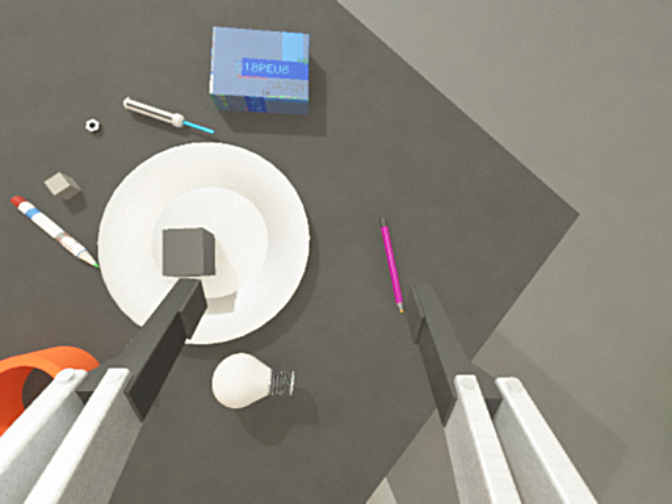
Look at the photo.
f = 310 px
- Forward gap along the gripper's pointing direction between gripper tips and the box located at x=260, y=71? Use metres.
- Approximately 0.315 metres.
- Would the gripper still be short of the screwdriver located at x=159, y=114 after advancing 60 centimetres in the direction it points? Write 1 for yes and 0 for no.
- 0
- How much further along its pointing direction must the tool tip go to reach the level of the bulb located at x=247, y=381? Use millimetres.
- I'd say 78 millimetres.
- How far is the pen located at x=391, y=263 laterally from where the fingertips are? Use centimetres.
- 8.5 centimetres to the right to line up with the pen located at x=391, y=263.
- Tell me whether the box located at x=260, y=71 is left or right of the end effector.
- Pretty sure it's left.
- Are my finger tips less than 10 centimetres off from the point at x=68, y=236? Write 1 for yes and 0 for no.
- 0
